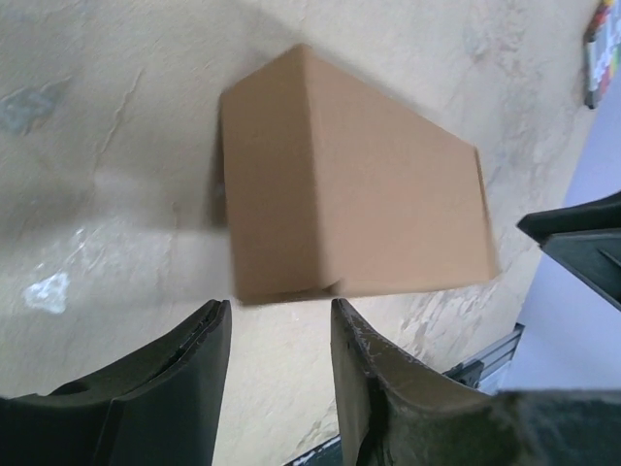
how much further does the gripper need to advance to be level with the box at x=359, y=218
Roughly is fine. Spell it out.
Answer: Four centimetres.
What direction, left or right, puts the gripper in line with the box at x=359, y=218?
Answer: Right.
